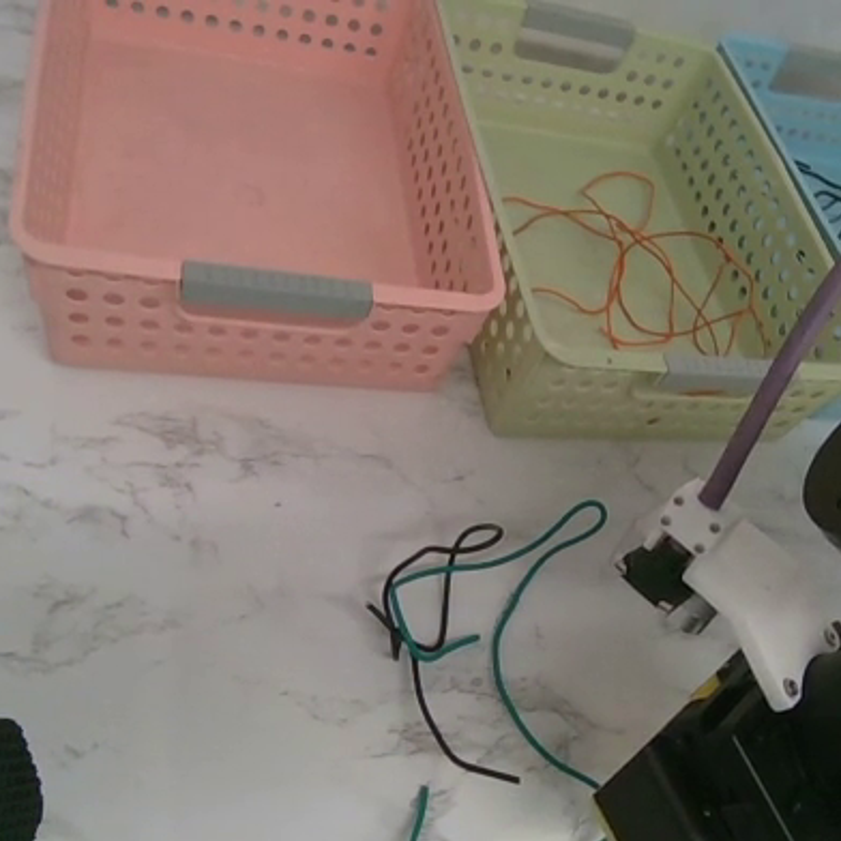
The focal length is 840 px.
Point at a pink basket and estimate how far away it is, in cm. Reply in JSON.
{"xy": [249, 194], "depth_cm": 48.3}
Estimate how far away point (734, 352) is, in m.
0.536
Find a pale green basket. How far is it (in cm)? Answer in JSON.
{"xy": [578, 97], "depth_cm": 58.1}
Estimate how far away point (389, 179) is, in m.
0.523
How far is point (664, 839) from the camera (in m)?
0.277
